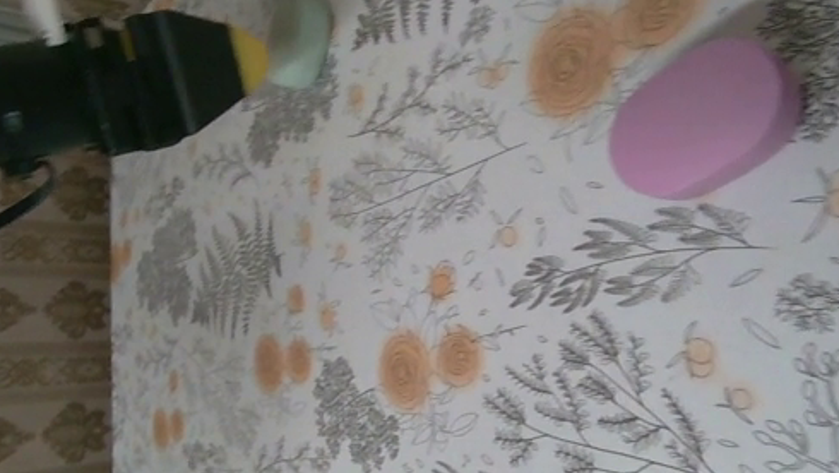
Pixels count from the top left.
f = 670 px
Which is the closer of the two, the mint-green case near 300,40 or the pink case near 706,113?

The pink case.

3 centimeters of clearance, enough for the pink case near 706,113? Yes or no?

No.

